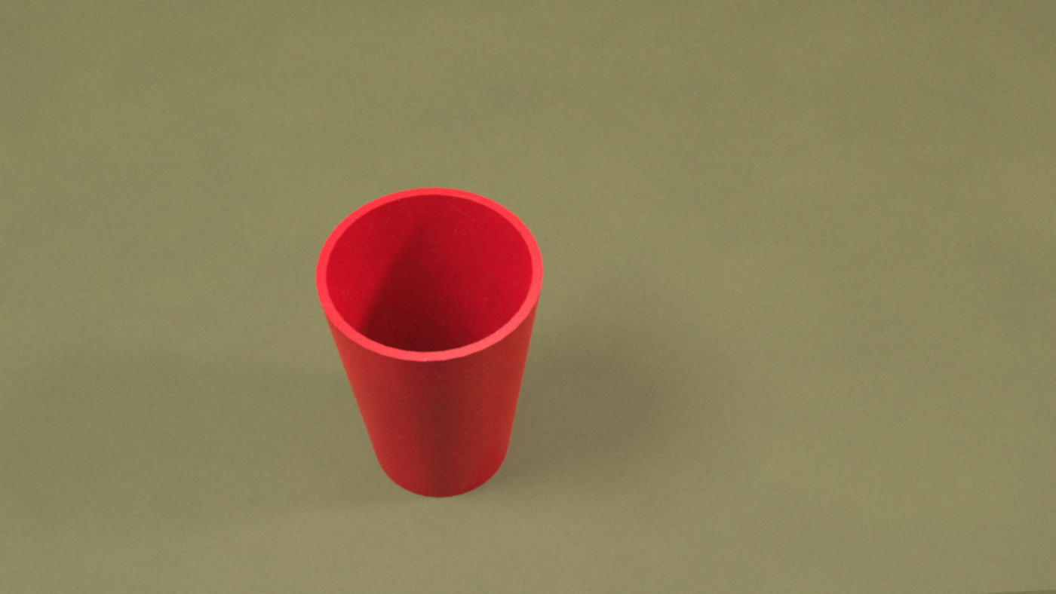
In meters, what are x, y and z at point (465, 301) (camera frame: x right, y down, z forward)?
(-0.021, 0.001, 0.444)

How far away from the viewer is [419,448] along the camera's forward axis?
42.0cm

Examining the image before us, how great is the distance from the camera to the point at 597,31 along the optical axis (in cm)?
60.9

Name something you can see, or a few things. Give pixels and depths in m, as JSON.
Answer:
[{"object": "cup", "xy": [433, 301], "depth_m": 0.446}]

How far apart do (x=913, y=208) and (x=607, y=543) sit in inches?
8.05

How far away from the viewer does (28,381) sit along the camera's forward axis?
480 mm

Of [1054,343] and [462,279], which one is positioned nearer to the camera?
[462,279]

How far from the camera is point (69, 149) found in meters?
0.555

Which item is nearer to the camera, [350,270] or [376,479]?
[350,270]

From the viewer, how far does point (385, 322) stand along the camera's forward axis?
1.451 feet

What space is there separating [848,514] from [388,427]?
162 millimetres

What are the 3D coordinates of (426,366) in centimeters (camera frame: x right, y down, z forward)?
(-2.9, 2.0, 37.5)

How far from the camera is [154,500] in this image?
44.9cm

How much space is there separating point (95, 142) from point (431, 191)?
0.214m

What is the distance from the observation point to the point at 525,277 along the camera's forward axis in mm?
407

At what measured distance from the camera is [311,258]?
51.8 cm

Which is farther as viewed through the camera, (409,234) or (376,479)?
(376,479)

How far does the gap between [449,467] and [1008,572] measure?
189 millimetres
